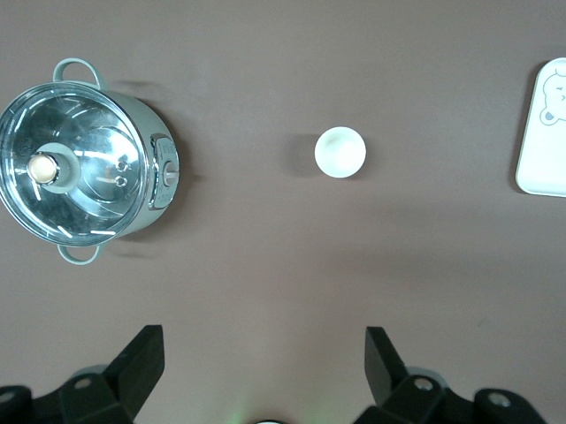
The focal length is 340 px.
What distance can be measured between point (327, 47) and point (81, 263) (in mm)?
537

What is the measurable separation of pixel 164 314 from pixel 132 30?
528mm

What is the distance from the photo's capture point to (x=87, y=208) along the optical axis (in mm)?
585

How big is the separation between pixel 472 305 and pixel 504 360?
0.132 meters

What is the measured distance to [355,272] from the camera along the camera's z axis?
640 millimetres

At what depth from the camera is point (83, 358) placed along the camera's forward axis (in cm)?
71.1

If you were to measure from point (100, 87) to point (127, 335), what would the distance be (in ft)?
1.571

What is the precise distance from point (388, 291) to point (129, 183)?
50.0 centimetres

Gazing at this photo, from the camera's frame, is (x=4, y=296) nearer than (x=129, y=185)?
No

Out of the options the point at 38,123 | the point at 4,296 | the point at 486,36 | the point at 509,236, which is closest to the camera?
the point at 38,123

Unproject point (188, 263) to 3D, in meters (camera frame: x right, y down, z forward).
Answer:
(-0.187, 0.092, 0.659)

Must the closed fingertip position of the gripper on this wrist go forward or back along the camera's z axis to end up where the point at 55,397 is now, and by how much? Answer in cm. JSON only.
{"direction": "back", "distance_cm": 5.9}

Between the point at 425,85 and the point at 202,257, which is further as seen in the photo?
the point at 202,257

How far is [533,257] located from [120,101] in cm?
74.2

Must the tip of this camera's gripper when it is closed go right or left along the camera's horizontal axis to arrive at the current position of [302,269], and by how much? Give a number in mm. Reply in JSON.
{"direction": "right", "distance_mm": 41}

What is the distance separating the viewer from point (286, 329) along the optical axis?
66.9 cm

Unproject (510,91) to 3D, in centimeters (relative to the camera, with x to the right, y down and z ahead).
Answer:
(37.6, -20.8, 56.8)

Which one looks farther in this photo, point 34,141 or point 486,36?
point 486,36

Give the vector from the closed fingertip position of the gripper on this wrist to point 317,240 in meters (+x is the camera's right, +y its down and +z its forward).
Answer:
(0.070, -0.016, 0.470)

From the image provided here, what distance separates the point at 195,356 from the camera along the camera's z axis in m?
0.693

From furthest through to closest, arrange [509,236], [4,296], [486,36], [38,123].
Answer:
[4,296], [509,236], [486,36], [38,123]

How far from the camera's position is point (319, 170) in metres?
0.612

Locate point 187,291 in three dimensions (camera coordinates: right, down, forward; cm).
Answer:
(-19.3, 14.7, 67.0)

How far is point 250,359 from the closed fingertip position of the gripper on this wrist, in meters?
0.571

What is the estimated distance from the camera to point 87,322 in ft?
2.285

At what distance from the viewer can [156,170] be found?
20.22 inches

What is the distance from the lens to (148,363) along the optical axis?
13.7 cm
